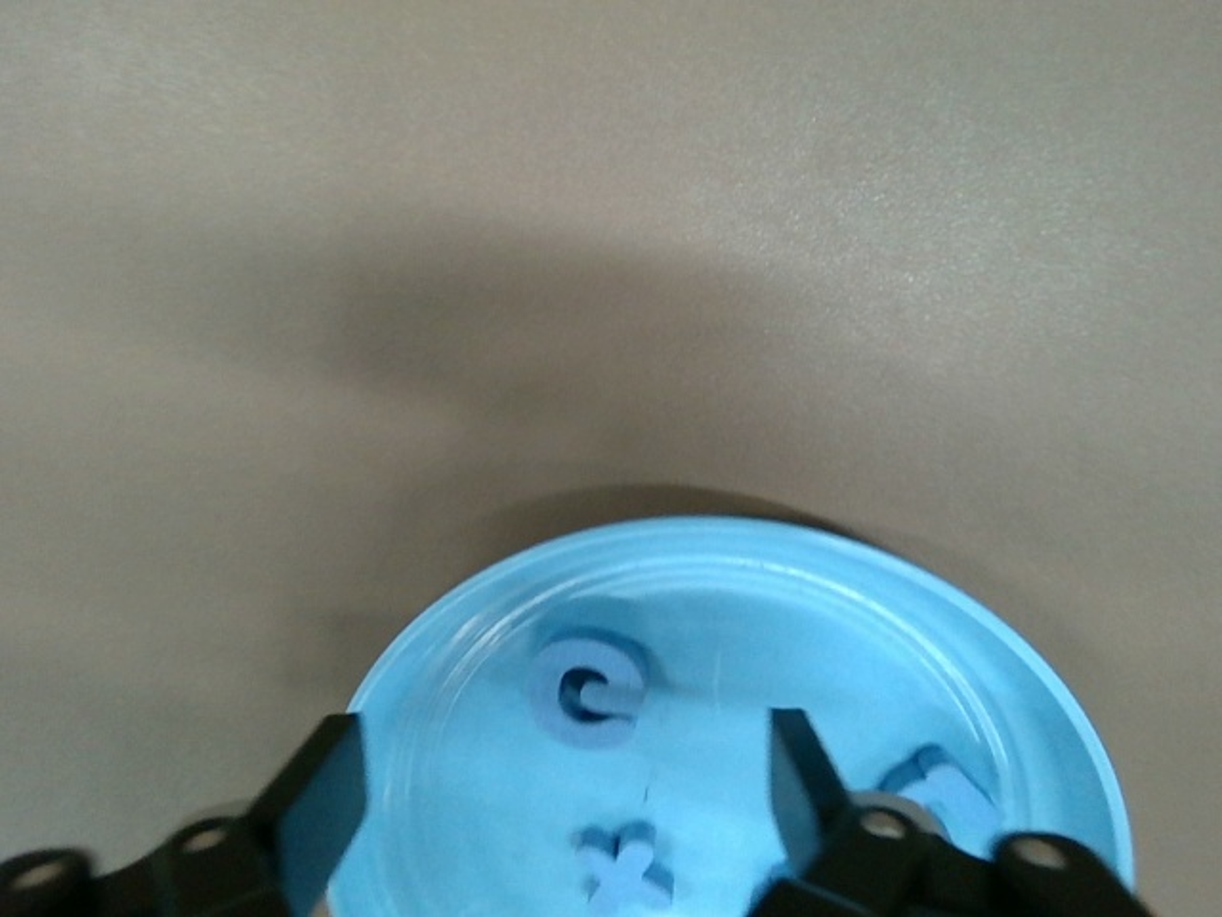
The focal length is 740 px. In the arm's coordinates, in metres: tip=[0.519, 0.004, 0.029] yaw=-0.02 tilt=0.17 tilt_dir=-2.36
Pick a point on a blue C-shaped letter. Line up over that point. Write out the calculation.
Blue C-shaped letter: pixel (590, 688)
Spot straight below the gripper: (584, 670)
Gap right in the image ≈ 0.001 m
Gap up in the image ≈ -0.006 m
Image right, in the arm's axes = (cos(yaw), sin(yaw)) = (cos(-0.02), sin(-0.02)) = (1.000, -0.020)
Image up, in the arm's axes = (-sin(yaw), cos(yaw)) = (0.020, 1.000)
Move = gap right * image right + gap up * image up = 0.001 * (1.000, -0.020) + (-0.006) * (0.020, 1.000) = (0.001, -0.006) m
Target = tip + move = (0.519, 0.004) + (0.001, -0.006) = (0.520, -0.002) m
Length of the move = sqrt(0.001^2 + (-0.006)^2) = 0.006 m
Lined up to begin with (within 0.02 m)? 0.006 < 0.02, so yes
